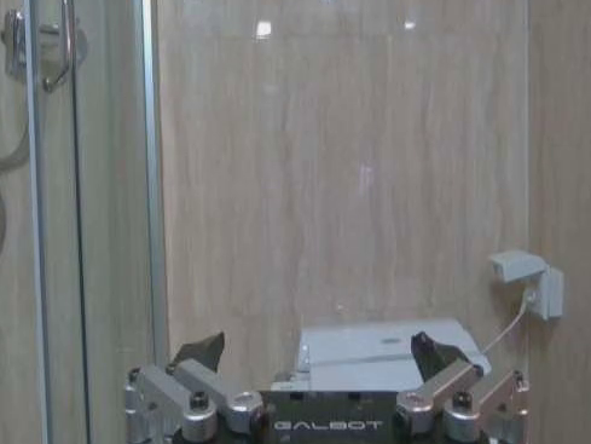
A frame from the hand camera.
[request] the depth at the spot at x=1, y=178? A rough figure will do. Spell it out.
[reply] One thousand one hundred forty-five millimetres
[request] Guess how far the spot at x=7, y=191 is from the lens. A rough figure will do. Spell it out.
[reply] One thousand one hundred forty-six millimetres
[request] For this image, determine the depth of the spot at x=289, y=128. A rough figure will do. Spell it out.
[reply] One thousand one hundred fifty-seven millimetres
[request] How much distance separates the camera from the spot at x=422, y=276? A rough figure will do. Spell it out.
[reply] One thousand one hundred sixty-eight millimetres
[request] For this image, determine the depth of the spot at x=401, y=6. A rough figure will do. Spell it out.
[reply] One thousand one hundred forty-seven millimetres
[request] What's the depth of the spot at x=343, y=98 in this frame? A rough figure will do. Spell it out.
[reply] One thousand one hundred fifty-three millimetres
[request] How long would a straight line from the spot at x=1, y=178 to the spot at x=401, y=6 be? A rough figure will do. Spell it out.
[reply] One thousand two hundred nineteen millimetres
